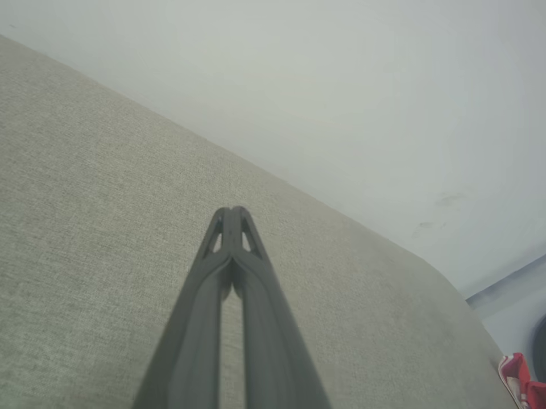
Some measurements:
Find which of the spot at (x=161, y=119) and the spot at (x=404, y=213) lies farther from the camera.
1. the spot at (x=404, y=213)
2. the spot at (x=161, y=119)

1

Find the depth of the spot at (x=102, y=136).
1. 27 cm
2. 18 cm

1

Tell me the distance from the camera to the spot at (x=368, y=97).
1. 87 cm
2. 122 cm
3. 62 cm

3

If I'm looking through this camera, how far away is the spot at (x=488, y=255)?
1. 220 cm
2. 103 cm

2

